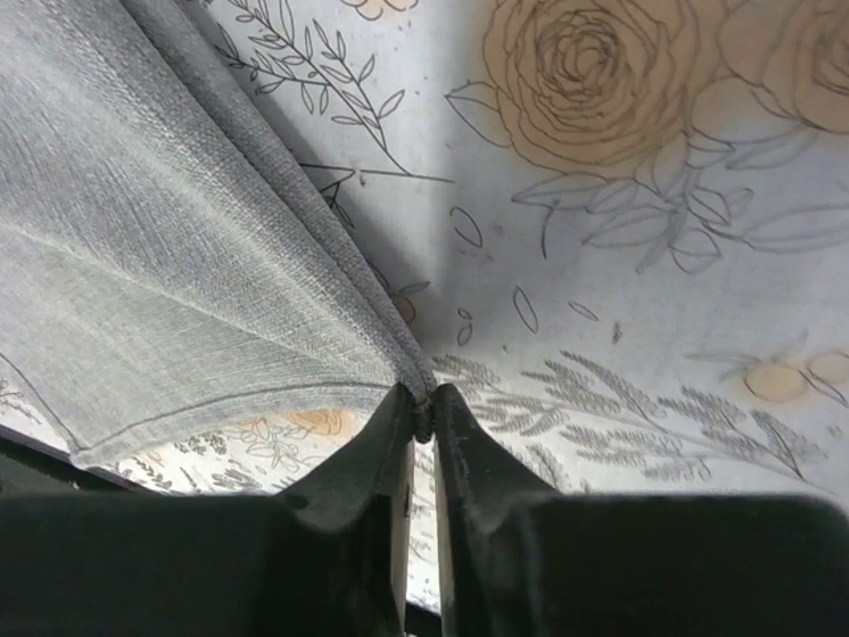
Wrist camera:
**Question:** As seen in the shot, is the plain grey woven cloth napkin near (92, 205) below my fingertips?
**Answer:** No.

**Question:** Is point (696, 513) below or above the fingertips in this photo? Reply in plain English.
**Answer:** In the photo, point (696, 513) is below the fingertips.

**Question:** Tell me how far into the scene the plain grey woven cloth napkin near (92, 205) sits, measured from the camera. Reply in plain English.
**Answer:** The plain grey woven cloth napkin sits 17.2 cm from the camera.

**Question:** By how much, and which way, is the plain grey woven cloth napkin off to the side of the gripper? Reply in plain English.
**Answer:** To be in line with the plain grey woven cloth napkin, the fingertips should slide 10.0 cm to the left.

